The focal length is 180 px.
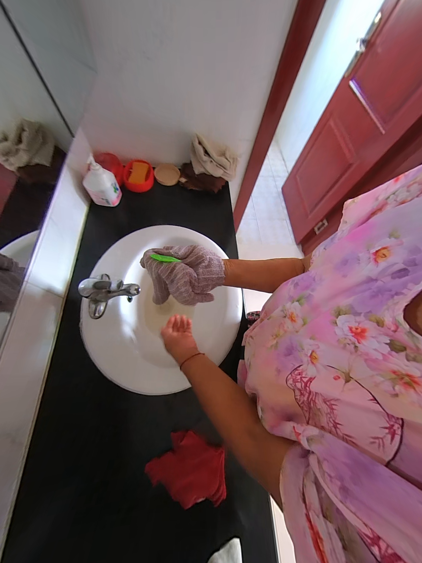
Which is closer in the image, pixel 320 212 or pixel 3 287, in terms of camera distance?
pixel 3 287

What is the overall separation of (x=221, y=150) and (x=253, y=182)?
0.928 feet

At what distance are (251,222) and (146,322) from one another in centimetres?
152.6

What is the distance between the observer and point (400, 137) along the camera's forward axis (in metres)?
0.843

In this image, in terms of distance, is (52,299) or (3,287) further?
(52,299)

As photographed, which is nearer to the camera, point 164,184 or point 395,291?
point 395,291

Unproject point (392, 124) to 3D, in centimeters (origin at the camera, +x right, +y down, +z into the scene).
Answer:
(86.6, -74.6, 84.5)

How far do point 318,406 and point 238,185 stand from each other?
901mm

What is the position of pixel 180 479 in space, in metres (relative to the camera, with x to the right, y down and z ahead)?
(-0.065, 0.422, 0.377)

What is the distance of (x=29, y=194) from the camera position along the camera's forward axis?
2.703 feet

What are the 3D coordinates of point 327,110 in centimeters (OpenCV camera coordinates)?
(78.9, -115.7, 119.7)

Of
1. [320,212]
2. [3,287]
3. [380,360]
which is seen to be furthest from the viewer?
[320,212]

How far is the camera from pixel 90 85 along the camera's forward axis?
0.516 metres

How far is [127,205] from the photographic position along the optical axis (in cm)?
76.9

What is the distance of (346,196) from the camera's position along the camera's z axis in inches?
45.41

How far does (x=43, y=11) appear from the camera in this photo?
0.400 meters

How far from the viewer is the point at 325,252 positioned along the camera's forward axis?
0.291m

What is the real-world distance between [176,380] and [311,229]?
150.0cm

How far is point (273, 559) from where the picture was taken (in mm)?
388

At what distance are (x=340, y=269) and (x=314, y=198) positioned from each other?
166.5 centimetres

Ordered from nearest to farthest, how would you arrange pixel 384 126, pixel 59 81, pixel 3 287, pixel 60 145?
1. pixel 3 287
2. pixel 59 81
3. pixel 60 145
4. pixel 384 126

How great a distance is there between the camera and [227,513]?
1.486 ft

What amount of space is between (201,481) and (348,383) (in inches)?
16.95
